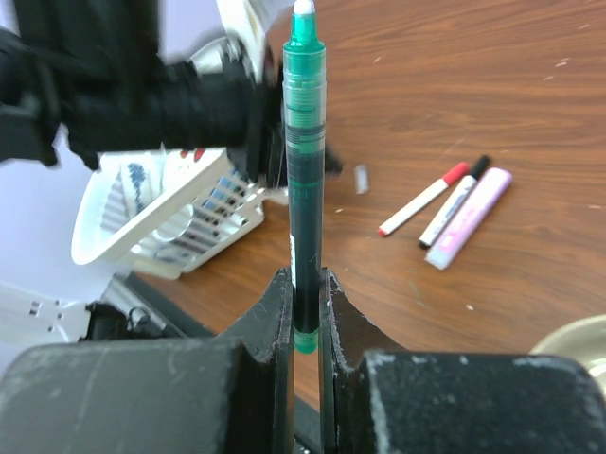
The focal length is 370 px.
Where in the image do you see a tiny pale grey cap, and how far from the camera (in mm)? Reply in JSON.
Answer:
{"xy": [361, 179], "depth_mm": 499}

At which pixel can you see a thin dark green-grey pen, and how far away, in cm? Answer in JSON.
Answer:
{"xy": [305, 142], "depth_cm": 8.9}

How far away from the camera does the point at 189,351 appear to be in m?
0.04

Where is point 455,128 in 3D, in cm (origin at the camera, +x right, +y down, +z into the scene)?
(17.6, -12.7, 44.8)

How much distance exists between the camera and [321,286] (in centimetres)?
12.2

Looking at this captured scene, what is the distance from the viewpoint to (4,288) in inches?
15.92

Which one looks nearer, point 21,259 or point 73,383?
point 73,383

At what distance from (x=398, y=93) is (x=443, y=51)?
8.2 centimetres

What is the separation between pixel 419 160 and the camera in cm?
46.0

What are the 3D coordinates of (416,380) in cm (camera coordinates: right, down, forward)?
(0.9, 1.3, 3.2)

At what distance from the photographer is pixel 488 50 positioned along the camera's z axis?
0.47m

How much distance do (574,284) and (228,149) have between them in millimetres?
307

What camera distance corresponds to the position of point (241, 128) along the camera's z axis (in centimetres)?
27.0

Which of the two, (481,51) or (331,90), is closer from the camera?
(481,51)

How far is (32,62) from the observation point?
0.20m

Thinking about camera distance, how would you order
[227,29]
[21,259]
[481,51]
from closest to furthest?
[227,29]
[481,51]
[21,259]

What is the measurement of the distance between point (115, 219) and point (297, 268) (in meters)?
0.64

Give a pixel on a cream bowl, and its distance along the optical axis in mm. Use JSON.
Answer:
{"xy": [573, 340], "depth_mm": 254}

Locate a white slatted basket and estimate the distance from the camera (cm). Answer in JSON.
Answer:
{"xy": [151, 222], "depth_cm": 48.6}

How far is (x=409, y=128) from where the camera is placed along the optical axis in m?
0.49

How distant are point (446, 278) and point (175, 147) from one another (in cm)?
28.2
